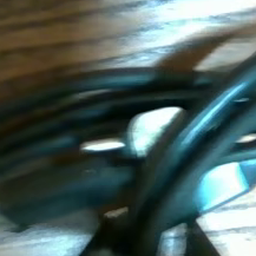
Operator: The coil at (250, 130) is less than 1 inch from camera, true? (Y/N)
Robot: N
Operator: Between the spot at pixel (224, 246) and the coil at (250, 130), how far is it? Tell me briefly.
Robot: Estimated: 1.6 inches.
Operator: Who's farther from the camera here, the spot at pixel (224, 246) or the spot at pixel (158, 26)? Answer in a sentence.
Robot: The spot at pixel (224, 246) is farther.
